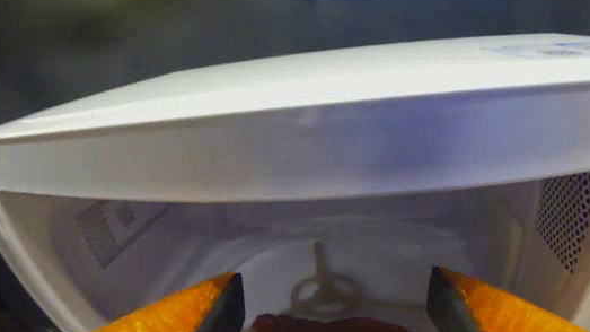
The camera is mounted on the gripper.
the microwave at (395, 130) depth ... 7.8 centimeters
